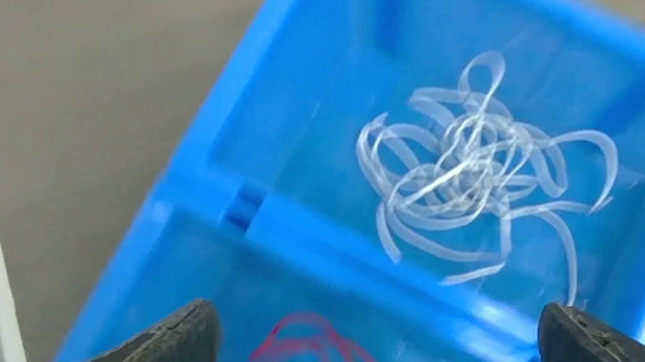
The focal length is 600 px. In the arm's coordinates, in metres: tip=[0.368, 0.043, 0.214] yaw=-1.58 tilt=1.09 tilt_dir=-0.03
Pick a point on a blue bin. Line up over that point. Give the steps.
Blue bin: pixel (269, 73)
Spot straight below the gripper: (381, 347)
Offset right in the image: about -0.052 m
Offset up in the image: about 0.121 m
Image right, in the arm's axes = (cos(yaw), sin(yaw)) = (cos(-1.58), sin(-1.58)) = (-0.009, -1.000)
Image up, in the arm's axes = (-sin(yaw), cos(yaw)) = (1.000, -0.009)
Move = offset right * image right + offset up * image up = -0.052 * (-0.009, -1.000) + 0.121 * (1.000, -0.009) = (0.121, 0.051) m
Goal = tip + move = (0.368, 0.043) + (0.121, 0.051) = (0.489, 0.094) m
Distance to move = sqrt(0.121^2 + 0.051^2) = 0.131 m
Lined up to begin with (within 0.02 m)? 0.131 >= 0.02, so no
